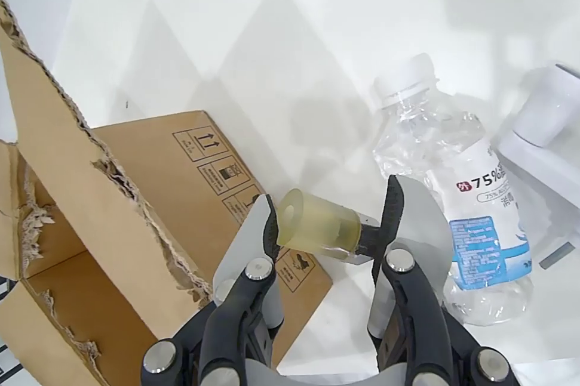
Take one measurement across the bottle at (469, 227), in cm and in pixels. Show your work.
Physical size: about 17.2 cm
Edges: (394, 69), (513, 318)
Apparent size = sqrt((513 - 394)^2 + (318 - 69)^2) = 276 px
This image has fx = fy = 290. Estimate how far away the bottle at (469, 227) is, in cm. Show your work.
Distance from the camera = focal length * physical size / apparent size = 290 * 17.2 / 276 = 18.1 cm
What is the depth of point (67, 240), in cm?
32.3
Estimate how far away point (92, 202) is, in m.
0.149
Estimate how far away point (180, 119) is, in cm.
26.0
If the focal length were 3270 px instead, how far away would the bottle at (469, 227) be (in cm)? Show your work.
Distance from the camera = focal length * physical size / apparent size = 3270 * 17.2 / 276 = 203.8 cm
